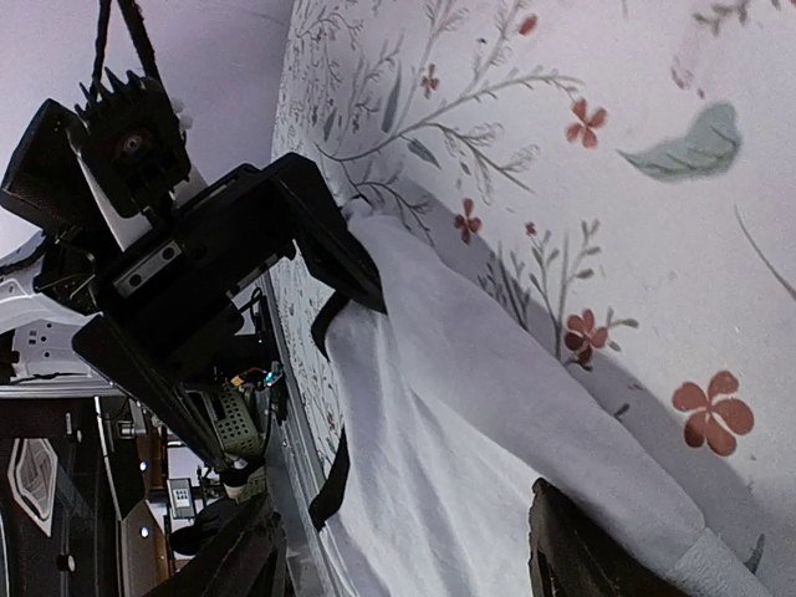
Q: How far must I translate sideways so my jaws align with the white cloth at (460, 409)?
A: right 16 mm
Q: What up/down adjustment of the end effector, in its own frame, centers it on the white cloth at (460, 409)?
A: up 8 mm
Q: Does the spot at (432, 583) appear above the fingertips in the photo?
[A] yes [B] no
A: [B] no
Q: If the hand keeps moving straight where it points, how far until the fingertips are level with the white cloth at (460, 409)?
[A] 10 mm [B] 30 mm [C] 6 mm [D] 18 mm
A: [B] 30 mm
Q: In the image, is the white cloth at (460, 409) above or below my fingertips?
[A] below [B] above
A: [B] above
